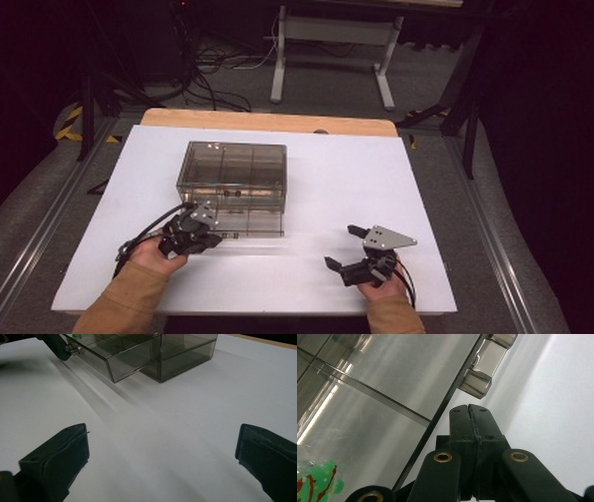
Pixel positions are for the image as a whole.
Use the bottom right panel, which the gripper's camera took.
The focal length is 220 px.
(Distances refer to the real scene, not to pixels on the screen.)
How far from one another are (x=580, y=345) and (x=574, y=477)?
0.282 feet

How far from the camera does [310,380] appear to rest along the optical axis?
0.124 meters

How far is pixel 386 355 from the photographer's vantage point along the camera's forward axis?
143 mm

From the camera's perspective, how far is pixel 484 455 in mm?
81

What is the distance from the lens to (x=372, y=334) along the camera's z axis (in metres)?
0.147

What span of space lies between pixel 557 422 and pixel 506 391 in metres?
0.036

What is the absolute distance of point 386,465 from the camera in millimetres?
127

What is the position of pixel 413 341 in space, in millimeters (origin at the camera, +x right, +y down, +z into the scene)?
(-21, -50, 145)

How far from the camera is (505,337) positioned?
0.301 feet

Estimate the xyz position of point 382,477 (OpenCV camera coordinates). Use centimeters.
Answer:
(-3.7, 3.5, 12.5)

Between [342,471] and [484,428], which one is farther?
[342,471]

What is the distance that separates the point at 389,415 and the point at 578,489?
0.120 m

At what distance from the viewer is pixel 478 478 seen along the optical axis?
0.081m

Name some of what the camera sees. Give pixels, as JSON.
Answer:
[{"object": "green tree charm", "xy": [302, 488]}]

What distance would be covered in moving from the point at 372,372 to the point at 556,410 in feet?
0.386

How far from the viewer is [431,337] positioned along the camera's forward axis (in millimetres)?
146

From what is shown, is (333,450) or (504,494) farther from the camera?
(333,450)

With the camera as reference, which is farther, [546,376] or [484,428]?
[546,376]
